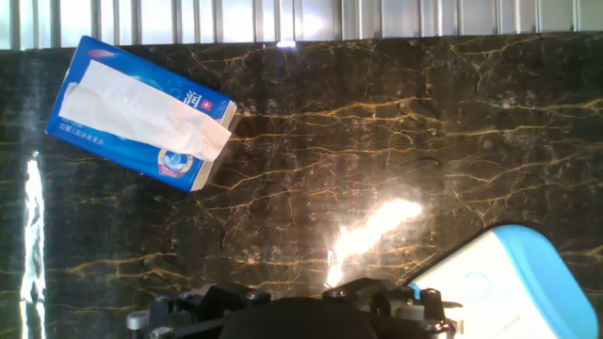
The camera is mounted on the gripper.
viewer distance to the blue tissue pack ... 15 in
